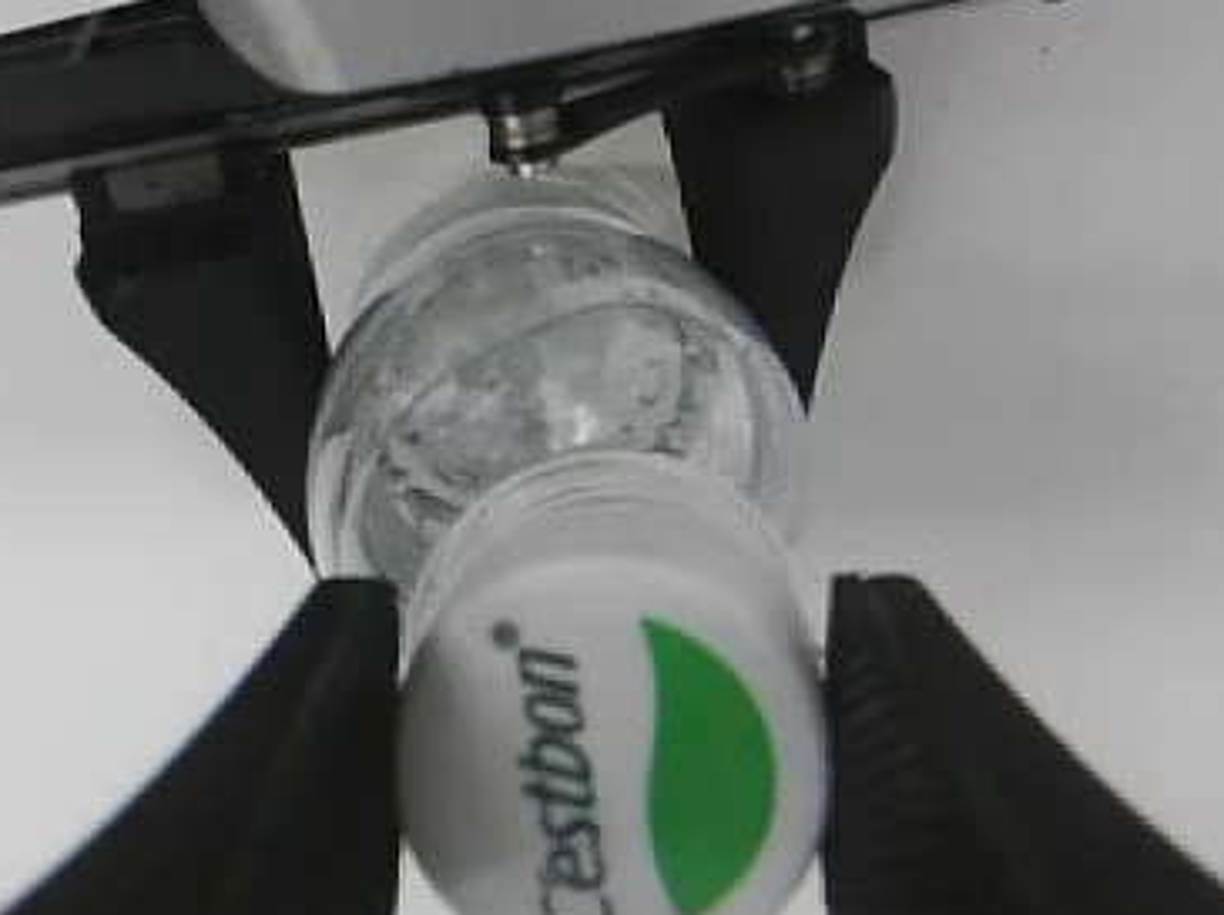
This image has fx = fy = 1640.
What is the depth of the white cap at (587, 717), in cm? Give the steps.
True span ≈ 2.8 cm
Edges: (404, 717), (823, 717)
Span in the image = 823 - 404 = 419 px
Distance = focal length * true span / span in the image = 1640 * 2.8 / 419 = 11.0 cm
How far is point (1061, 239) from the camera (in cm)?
29.3
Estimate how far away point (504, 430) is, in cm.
16.8
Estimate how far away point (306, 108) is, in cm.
19.8
